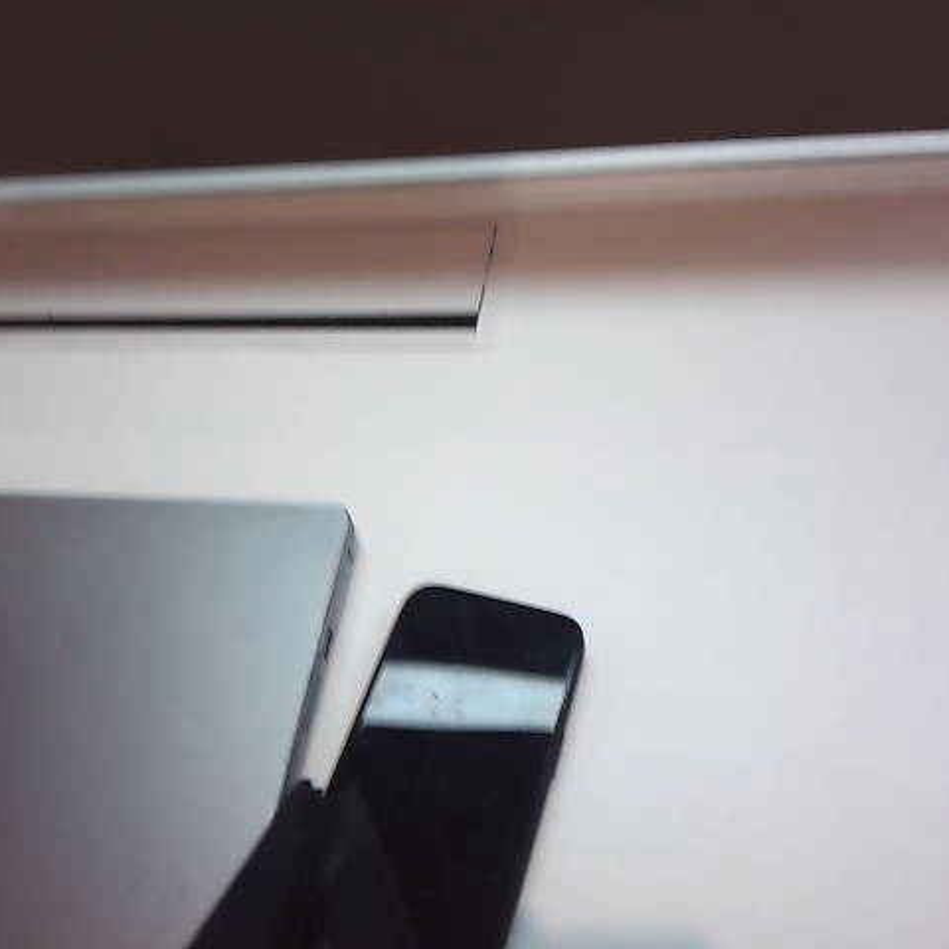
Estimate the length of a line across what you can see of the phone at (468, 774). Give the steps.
True span ≈ 7.8 cm
Edges: (347, 741), (544, 795)
Apparent span = √((544 - 347)² + (795 - 741)²) = 204 px
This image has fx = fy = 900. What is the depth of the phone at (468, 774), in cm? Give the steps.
Distance from the camera = focal length · true span / apparent span = 900 · 7.8 / 204 = 34.4 cm
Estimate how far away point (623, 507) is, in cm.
41.4
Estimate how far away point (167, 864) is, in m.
0.329
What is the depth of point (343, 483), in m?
0.454
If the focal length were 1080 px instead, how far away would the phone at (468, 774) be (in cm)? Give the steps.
Distance from the camera = focal length · true span / apparent span = 1080 · 7.8 / 204 = 41.3 cm
